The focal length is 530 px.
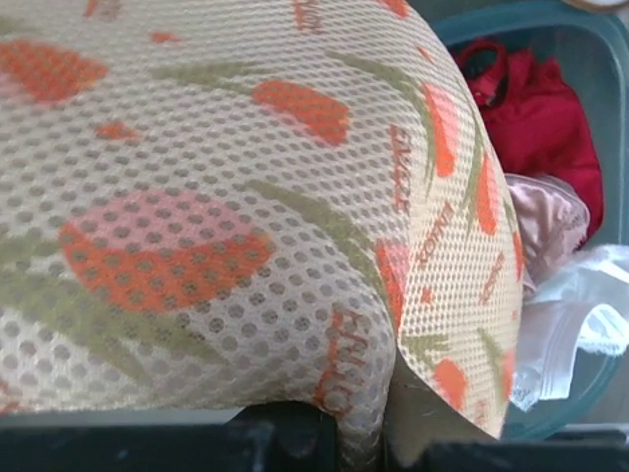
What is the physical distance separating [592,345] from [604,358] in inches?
2.20

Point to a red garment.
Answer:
(539, 113)

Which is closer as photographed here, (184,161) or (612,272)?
(184,161)

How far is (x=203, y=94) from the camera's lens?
0.11 metres

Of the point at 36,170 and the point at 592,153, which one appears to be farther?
the point at 592,153

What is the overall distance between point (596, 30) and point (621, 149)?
9.6 cm

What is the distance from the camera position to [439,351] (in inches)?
6.70

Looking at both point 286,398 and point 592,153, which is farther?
point 592,153

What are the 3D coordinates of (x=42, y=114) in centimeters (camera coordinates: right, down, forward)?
(-5.0, -2.2, 10.1)

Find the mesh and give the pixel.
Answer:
[184,187]

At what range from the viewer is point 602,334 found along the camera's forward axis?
1.298 ft

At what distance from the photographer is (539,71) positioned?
1.292 feet

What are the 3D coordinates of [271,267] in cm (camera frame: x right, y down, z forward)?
(-0.7, 0.5, 8.6)

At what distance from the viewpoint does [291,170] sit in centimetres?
10.0

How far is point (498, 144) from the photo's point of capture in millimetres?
400

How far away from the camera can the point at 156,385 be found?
0.08 metres

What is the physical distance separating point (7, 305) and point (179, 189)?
0.03m

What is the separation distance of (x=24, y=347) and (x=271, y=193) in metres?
0.04

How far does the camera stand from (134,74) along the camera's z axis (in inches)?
4.39
